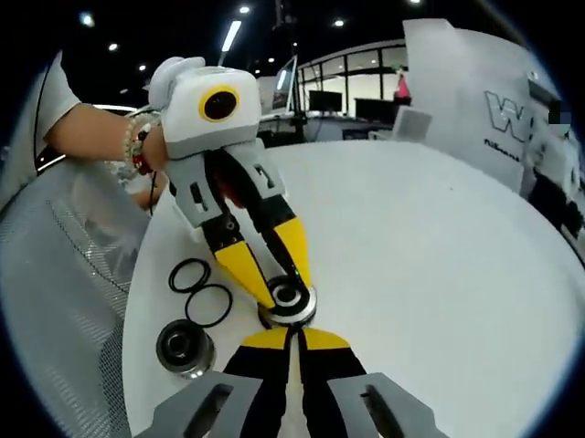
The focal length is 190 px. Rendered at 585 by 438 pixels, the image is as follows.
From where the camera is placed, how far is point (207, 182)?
12.6 cm

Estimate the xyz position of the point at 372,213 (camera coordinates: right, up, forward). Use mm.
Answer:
(105, 24, 246)

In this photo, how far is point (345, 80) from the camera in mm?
2930

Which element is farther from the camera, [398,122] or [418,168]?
[398,122]

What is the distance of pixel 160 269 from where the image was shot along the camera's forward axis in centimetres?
17.3

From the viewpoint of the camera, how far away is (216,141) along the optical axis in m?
0.125

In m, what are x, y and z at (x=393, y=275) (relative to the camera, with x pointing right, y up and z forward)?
(0.091, -0.040, 0.159)

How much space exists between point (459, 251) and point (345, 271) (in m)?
0.158

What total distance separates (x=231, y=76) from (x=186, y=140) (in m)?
0.054

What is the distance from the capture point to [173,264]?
0.590 ft

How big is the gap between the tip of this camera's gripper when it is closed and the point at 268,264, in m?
0.068

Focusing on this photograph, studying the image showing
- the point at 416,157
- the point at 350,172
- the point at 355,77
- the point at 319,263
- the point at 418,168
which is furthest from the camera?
the point at 355,77

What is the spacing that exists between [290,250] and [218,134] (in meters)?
0.099

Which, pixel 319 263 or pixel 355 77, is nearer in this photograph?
pixel 319 263

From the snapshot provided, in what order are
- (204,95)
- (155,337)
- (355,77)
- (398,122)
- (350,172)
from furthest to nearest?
(355,77)
(398,122)
(350,172)
(155,337)
(204,95)

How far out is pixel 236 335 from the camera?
12.1cm

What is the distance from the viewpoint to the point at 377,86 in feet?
7.895

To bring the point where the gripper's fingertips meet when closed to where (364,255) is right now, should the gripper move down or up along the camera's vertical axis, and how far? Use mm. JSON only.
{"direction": "up", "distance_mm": 38}

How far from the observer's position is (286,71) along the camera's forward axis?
578mm

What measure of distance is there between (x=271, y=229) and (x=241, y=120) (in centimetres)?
8.4

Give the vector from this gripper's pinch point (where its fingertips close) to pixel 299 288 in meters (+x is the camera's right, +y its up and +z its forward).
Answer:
(-0.001, 0.022, 0.004)

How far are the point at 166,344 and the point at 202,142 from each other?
143 mm

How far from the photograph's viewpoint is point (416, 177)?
1.222 ft

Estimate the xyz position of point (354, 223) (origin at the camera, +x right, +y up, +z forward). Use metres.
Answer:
(0.072, 0.011, 0.229)

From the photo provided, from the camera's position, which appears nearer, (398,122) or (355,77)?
(398,122)

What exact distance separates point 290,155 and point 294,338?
48.8 centimetres

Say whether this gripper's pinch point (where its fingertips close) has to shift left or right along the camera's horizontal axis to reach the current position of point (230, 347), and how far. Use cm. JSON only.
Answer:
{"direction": "left", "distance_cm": 4.9}
